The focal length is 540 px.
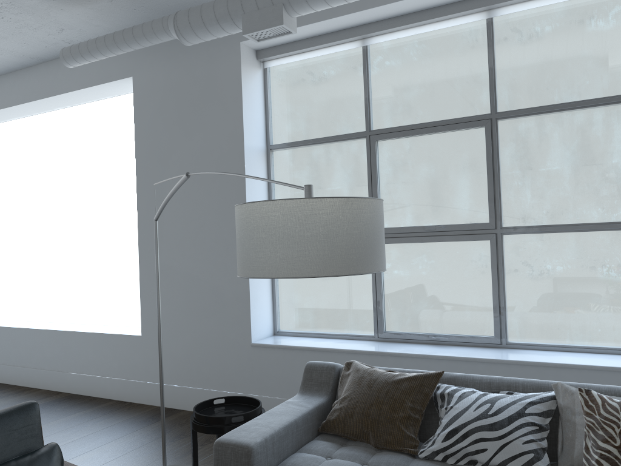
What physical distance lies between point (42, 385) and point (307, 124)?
42.0 ft

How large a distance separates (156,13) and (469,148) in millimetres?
16277

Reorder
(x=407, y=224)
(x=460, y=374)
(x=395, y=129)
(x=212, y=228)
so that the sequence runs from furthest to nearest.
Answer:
(x=407, y=224)
(x=212, y=228)
(x=395, y=129)
(x=460, y=374)

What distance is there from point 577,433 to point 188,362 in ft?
10.2

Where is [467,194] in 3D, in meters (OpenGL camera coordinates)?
(5.39, 1.32, -18.48)

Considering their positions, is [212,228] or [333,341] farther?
[212,228]

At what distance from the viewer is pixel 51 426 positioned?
4188 millimetres

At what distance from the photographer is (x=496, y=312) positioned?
3.60 m

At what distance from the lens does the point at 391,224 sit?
17.8 metres

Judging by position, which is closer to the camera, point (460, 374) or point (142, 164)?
point (460, 374)

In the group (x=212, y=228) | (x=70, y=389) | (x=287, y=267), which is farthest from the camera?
(x=70, y=389)

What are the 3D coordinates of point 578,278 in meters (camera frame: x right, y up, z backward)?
(9.45, -1.61, -18.93)

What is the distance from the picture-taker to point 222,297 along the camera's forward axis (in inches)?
169

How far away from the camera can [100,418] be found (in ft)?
14.2

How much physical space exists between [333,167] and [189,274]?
13057 millimetres

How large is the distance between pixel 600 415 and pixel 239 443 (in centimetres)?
142

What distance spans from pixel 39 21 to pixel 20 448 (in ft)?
11.5

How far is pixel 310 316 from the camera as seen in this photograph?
15.3m

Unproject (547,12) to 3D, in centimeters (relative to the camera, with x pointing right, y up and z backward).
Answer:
(832, 775, -1890)

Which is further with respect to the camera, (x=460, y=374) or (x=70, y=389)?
(x=70, y=389)

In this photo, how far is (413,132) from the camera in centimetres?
387

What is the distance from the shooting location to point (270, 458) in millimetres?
2300

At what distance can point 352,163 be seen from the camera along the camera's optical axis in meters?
16.9
